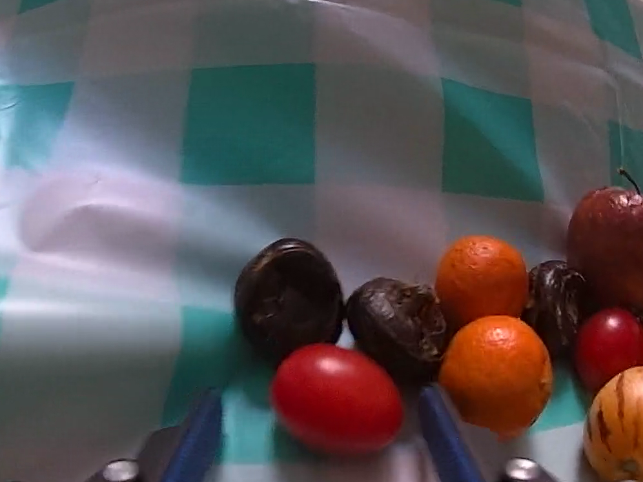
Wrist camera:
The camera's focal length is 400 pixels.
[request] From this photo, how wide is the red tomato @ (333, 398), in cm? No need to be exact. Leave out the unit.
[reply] 4
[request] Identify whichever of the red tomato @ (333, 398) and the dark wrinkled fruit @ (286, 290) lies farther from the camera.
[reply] dark wrinkled fruit
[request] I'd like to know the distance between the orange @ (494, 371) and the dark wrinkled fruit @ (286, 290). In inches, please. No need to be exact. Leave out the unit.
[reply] 3
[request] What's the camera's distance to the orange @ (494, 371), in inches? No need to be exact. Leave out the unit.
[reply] 4
